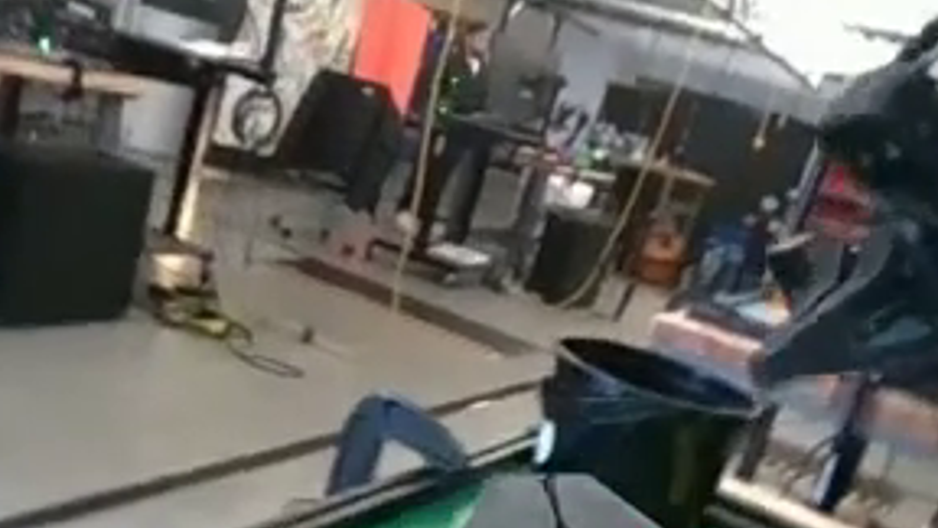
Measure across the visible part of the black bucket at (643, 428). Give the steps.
Real size ~ 12.4 cm
Edge pixels: (548, 380), (722, 470)
Size in pixels = sqrt((722 - 548)**2 + (470 - 380)**2) = 196 px
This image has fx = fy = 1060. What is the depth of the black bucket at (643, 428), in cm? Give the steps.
Distance = focal length * real size / size in pixels = 1060 * 12.4 / 196 = 67.1 cm
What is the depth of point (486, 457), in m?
0.769
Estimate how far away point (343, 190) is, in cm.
531.7
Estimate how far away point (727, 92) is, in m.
5.222
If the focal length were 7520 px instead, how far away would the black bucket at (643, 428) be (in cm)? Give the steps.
Distance = focal length * real size / size in pixels = 7520 * 12.4 / 196 = 475.8 cm
